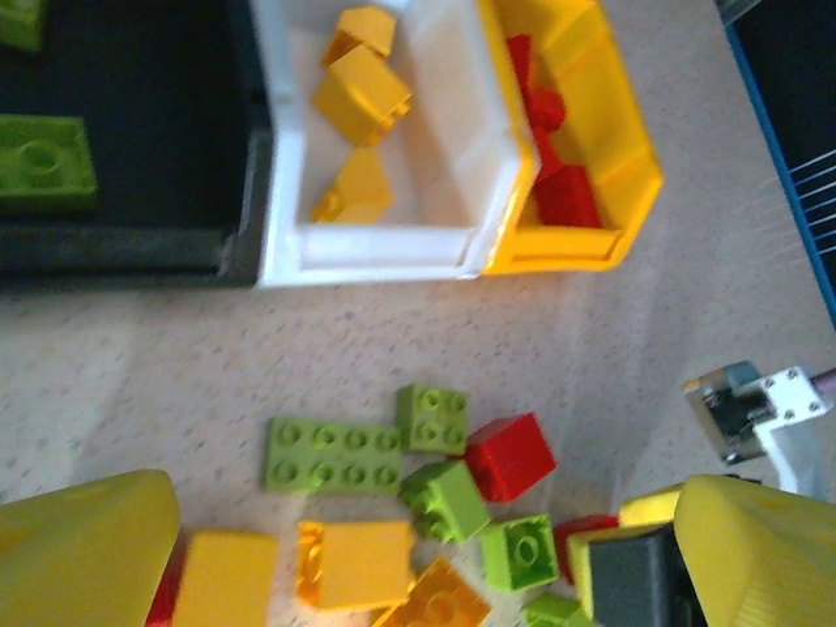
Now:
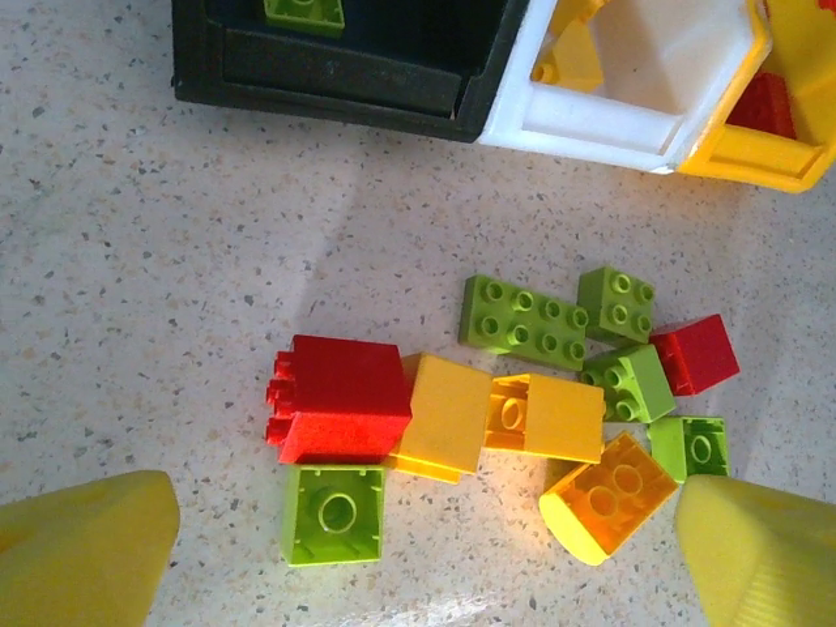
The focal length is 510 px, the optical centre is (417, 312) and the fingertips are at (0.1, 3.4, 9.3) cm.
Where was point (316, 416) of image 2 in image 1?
out of view
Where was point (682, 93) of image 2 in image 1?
[471, 205]
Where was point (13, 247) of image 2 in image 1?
out of view
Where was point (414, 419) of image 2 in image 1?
[180, 614]
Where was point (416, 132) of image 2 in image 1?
[186, 288]
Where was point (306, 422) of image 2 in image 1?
out of view
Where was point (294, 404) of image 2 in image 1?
out of view
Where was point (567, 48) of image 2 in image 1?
[351, 177]
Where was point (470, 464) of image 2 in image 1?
out of view
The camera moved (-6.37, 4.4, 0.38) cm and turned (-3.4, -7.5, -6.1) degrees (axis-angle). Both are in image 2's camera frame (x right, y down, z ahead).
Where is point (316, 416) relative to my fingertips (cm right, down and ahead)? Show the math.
Match in image 1: out of view, so can't triangulate
Estimated depth ≈ 15.7 cm
Right of the camera = (x - centre x) × depth / focal length = (316 - 417) × 15.7 / 510 = -3.1 cm
Down from the camera = (y - centre y) × depth / focal length = (416 - 312) × 15.7 / 510 = 3.2 cm
Offset = (right, down, depth) - fingertips = (-3.1, 3.2, 15.7) - (0.1, 3.4, 9.3) = (-3.2, -0.2, 6.4) cm
Would the fingertips close on that exact spot? no
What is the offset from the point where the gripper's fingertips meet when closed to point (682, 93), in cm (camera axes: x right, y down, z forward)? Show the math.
Match in image 1: (471, 205)
Lens distortion: small
Without the rotation = (471, 205) rotated by (3.4, 7.5, 6.1) degrees = (554, 180)
Parallax in x = 554 - 682 = -128 px
Pixels from centre = 554 - 417 = 137 px
Depth = (focal length × move right - pixels from centre × move ahead) / parallax = (510 × (-6.37) - 137 × 0.38) / (-128) = (-3248.7 - 52.06) / (-128) = -3300.76 / (-128) = 25.8 cm
Right of the camera ≈ 13.6 cm
Down from the camera ≈ -11.2 cm
Offset = (right, down, depth) - fingertips = (13.6, -11.2, 25.8) - (0.1, 3.4, 9.3) = (13.5, -14.6, 16.5) cm
Would the fingertips close on that exact spot? no
